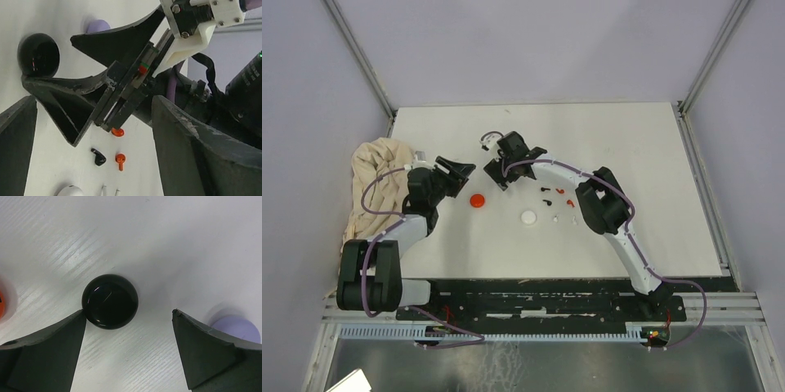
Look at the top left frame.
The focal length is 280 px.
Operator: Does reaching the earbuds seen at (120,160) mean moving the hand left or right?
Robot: Right
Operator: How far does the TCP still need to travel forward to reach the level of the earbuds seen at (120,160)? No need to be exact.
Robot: 3 inches
